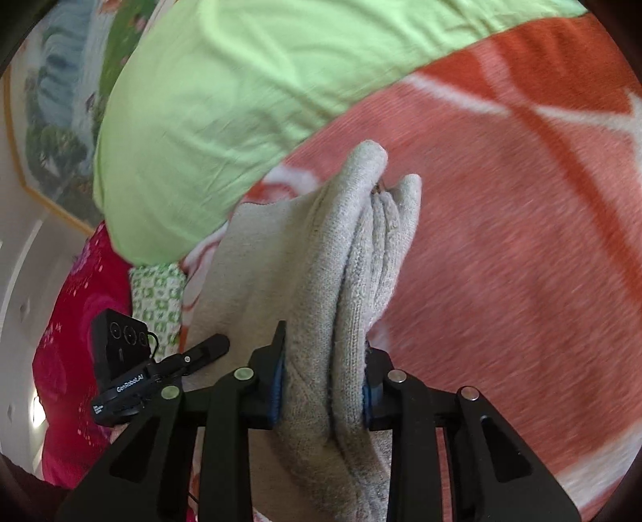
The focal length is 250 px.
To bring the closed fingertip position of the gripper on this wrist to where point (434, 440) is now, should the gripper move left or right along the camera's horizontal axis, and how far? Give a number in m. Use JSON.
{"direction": "right", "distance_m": 0.029}

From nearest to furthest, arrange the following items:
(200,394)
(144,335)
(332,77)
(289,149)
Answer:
(200,394)
(144,335)
(332,77)
(289,149)

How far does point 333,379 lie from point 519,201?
170 millimetres

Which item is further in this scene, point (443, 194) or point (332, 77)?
point (332, 77)

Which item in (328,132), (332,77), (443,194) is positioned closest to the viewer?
(443,194)

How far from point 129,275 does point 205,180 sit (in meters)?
0.538

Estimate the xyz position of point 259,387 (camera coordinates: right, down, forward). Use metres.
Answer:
(-0.020, 0.041, 0.073)

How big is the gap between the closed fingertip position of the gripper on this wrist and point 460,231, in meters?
0.130

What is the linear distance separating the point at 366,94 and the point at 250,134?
0.163 metres

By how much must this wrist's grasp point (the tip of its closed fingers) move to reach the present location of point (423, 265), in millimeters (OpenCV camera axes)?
(83, -36, 58)

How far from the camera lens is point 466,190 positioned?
0.552 ft

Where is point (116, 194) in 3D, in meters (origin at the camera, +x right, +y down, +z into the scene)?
(-0.475, -0.163, 0.413)

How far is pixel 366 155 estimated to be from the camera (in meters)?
0.127

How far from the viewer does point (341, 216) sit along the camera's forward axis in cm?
10.9

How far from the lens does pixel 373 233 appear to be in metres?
0.112

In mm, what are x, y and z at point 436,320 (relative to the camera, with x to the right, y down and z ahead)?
(87, 42, 165)

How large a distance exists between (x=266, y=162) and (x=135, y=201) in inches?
13.15

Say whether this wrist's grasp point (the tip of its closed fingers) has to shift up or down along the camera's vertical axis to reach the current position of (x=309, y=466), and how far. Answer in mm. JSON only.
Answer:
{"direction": "down", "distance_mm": 38}

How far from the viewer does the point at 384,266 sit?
10.5 centimetres

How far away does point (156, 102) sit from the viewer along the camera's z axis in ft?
0.808

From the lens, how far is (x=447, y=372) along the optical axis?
0.469 ft

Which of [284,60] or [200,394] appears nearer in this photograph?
[200,394]

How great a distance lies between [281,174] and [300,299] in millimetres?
297

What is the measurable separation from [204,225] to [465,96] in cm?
52.1

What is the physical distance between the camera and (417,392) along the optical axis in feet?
0.214

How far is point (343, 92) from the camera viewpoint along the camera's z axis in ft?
0.767
